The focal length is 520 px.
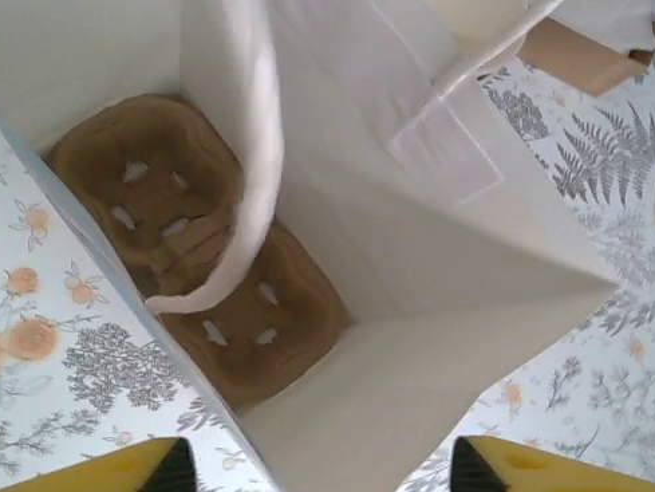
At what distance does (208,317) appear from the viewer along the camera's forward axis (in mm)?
347

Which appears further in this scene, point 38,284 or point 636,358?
point 636,358

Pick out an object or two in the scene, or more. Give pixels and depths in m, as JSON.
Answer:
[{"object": "brown pulp cup carrier", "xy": [194, 248], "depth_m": 0.332}]

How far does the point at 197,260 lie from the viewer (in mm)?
333

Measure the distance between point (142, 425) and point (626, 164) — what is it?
494 mm

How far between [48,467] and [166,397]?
8.5cm

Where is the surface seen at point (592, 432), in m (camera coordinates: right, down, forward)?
(0.230, 0.161, 0.448)

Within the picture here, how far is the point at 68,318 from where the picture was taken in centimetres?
34.9

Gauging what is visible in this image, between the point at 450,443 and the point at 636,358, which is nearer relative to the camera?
the point at 450,443

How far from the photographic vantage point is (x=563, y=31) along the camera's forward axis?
1.504ft

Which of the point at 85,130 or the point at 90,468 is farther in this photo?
the point at 85,130

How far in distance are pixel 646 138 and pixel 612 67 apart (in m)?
0.099

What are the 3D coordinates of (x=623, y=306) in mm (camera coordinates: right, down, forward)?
(273, 56, 483)

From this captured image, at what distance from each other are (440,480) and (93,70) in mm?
372

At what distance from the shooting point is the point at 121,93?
31.7 cm

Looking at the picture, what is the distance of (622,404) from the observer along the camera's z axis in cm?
46.2

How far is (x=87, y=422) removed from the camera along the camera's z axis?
1.112 feet

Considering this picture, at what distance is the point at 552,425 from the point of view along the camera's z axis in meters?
0.438
